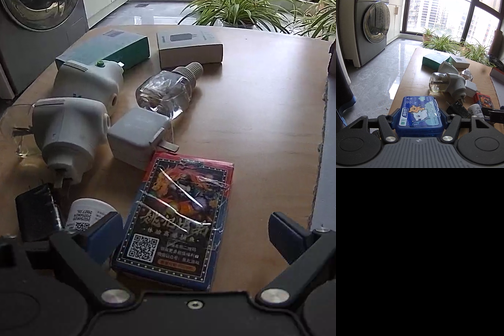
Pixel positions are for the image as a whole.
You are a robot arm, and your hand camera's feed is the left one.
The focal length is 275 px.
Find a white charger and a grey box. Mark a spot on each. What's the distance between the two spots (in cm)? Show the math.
White charger: pixel (137, 139), depth ≈ 19.3 cm
Grey box: pixel (190, 46), depth ≈ 29.8 cm
Difference in the image plane ≈ 11.9 cm
Depth difference = 29.8 - 19.3 = 10.5 cm
Distance = √(difference in the image plane² + depth difference²) = √(11.9² + 10.5²) = 15.9 cm
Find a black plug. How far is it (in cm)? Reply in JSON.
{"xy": [37, 215], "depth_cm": 15.7}
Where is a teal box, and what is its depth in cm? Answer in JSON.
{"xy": [112, 47], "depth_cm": 29.4}
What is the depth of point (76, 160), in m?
0.18
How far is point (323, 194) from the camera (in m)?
0.18
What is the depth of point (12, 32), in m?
0.78
